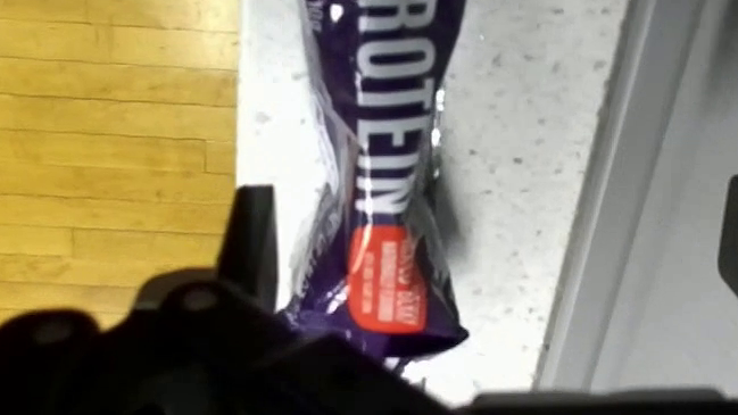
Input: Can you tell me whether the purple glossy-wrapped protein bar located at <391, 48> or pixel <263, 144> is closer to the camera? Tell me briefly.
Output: The purple glossy-wrapped protein bar located at <391, 48> is closest.
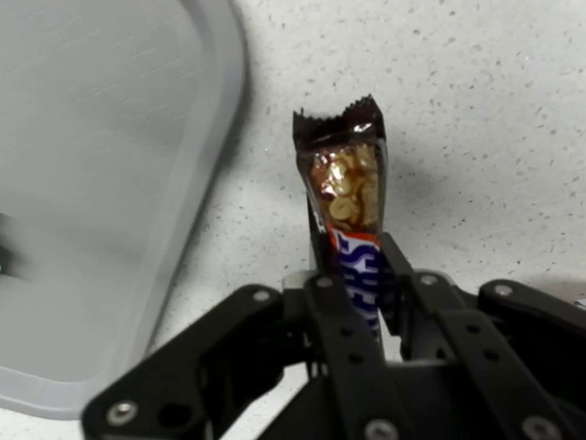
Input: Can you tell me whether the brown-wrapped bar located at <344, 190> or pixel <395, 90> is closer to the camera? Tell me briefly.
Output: The brown-wrapped bar located at <344, 190> is closest.
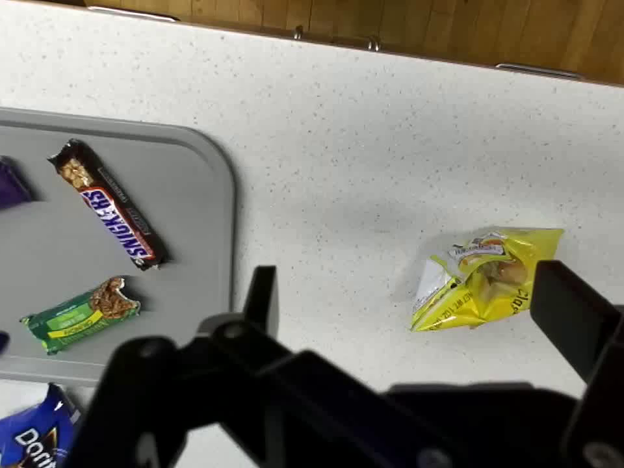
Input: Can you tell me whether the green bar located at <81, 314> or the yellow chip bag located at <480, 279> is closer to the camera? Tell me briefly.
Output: The yellow chip bag is closest.
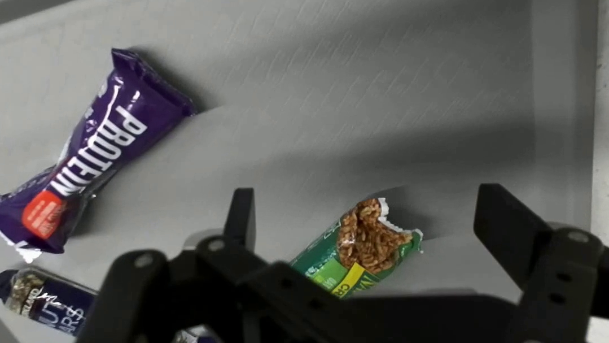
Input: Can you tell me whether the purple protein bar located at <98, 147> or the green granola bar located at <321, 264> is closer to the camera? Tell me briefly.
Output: The purple protein bar is closest.
